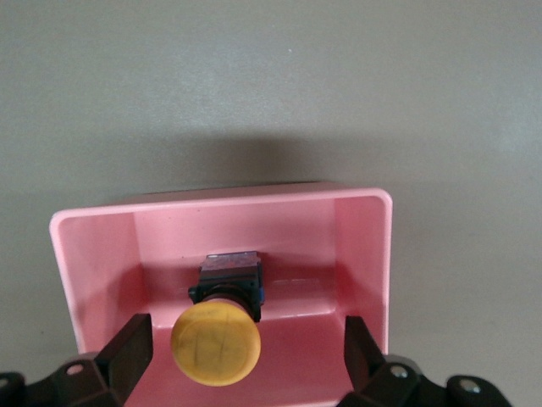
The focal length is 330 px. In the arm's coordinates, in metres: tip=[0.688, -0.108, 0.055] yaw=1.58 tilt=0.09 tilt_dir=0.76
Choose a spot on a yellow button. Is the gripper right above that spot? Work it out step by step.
Yellow button: pixel (215, 343)
Where the gripper would land: (251, 324)
Offset right in the image ≈ -0.015 m
Offset up in the image ≈ 0.009 m, after correcting for the viewing angle (in raw pixels, the point is below the landing spot)
Image right, in the arm's axes = (cos(yaw), sin(yaw)) = (cos(1.58), sin(1.58)) = (-0.009, 1.000)
Image up, in the arm's axes = (-sin(yaw), cos(yaw)) = (-1.000, -0.009)
Move = offset right · image right + offset up · image up = -0.015 · (-0.009, 1.000) + 0.009 · (-1.000, -0.009) = (-0.009, -0.015) m
New position = tip + move = (0.688, -0.108) + (-0.009, -0.015) = (0.679, -0.123) m
Length of the move = √((-0.009)² + (-0.015)²) = 0.017 m
Lined up (within 0.02 m)? 0.017 < 0.02, so yes
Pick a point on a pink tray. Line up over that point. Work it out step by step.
Pink tray: pixel (93, 254)
Where the gripper would land: (251, 324)
Offset right in the image ≈ -0.074 m
Offset up in the image ≈ 0.039 m
Image right, in the arm's axes = (cos(yaw), sin(yaw)) = (cos(1.58), sin(1.58)) = (-0.009, 1.000)
Image up, in the arm's axes = (-sin(yaw), cos(yaw)) = (-1.000, -0.009)
Move = offset right · image right + offset up · image up = -0.074 · (-0.009, 1.000) + 0.039 · (-1.000, -0.009) = (-0.038, -0.074) m
New position = tip + move = (0.688, -0.108) + (-0.038, -0.074) = (0.650, -0.182) m
Length of the move = √((-0.038)² + (-0.074)²) = 0.083 m
Lined up before moving (within 0.02 m)? 0.083 ≥ 0.02, so no
